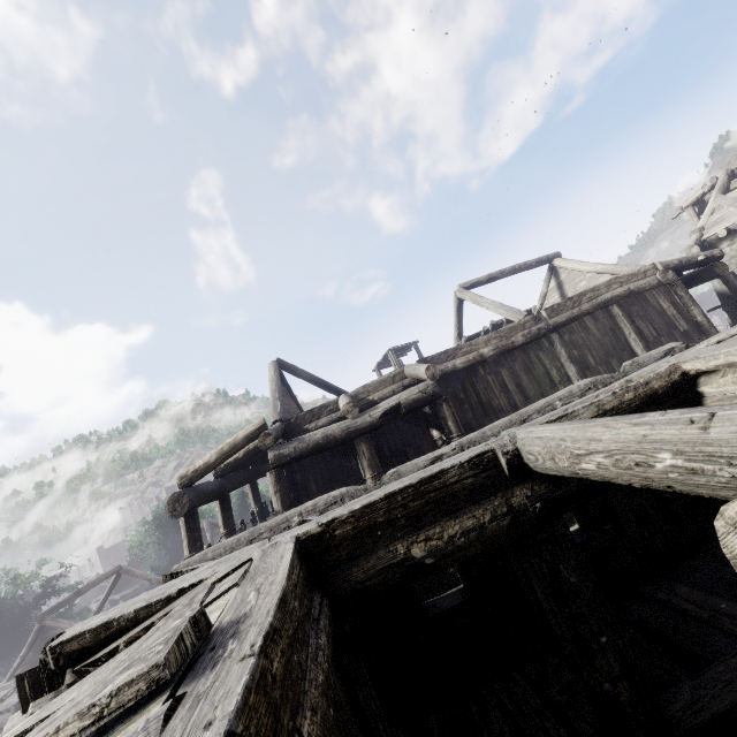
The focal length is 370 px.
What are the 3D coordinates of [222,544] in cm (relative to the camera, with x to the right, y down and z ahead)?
(-207, 250, 525)

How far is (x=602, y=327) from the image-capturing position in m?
12.1

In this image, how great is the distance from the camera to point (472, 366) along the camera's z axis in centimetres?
1180

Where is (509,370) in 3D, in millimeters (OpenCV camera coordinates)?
(4525, 55, 11820)

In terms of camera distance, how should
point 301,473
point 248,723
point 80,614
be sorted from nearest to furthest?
point 248,723
point 301,473
point 80,614

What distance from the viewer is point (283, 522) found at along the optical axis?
528 cm

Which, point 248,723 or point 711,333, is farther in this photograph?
point 711,333

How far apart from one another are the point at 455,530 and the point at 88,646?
317cm

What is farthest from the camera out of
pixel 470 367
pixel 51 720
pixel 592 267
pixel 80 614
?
pixel 80 614

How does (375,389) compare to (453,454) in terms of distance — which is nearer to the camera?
(453,454)

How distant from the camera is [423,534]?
331 centimetres

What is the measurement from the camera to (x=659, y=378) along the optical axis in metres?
3.71

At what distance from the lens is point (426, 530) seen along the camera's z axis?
3.34m

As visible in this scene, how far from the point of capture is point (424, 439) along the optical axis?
11.2 metres

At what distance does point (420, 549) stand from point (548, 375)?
10098 mm

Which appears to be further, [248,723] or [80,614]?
[80,614]

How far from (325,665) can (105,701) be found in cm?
113

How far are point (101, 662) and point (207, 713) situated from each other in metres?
2.48

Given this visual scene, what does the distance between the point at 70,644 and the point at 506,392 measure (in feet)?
36.4

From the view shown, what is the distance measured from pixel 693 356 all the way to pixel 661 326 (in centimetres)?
1081

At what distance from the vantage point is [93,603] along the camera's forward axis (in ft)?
144

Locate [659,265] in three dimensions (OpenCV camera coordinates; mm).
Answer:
(9900, -3509, 12547)

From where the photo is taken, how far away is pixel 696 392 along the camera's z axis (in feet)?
12.2
